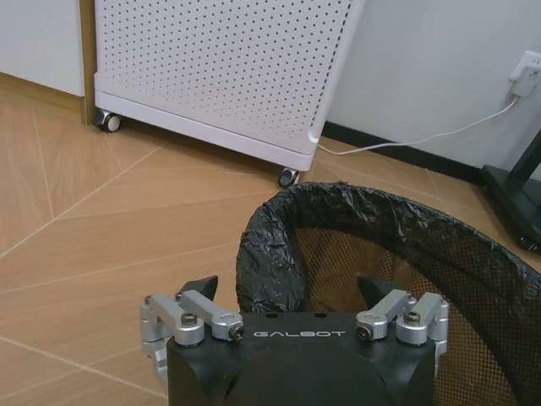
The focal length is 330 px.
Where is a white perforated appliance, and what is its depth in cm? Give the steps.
Position in the image: (237, 75)
Endpoints: (95, 85), (335, 85)
Apparent size = 335 − 95 = 240 px
Physical size ≈ 57.1 cm
Distance = focal length × physical size ÷ apparent size = 330 × 57.1 ÷ 240 = 78.5 cm
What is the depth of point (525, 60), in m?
0.988
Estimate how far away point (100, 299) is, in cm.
45.1
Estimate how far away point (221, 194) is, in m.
0.741
